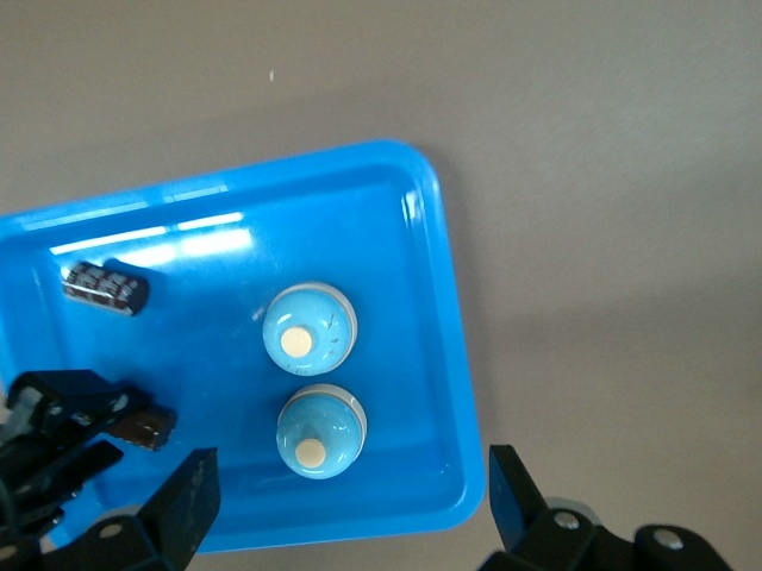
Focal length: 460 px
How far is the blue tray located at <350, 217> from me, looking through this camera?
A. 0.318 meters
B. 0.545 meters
A
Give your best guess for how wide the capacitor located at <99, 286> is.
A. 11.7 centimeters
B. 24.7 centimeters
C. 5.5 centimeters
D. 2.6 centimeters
D
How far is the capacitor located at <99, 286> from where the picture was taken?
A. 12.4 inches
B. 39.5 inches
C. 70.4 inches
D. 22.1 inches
A
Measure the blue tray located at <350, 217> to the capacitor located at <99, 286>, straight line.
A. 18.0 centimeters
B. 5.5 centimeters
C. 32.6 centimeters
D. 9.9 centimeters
A
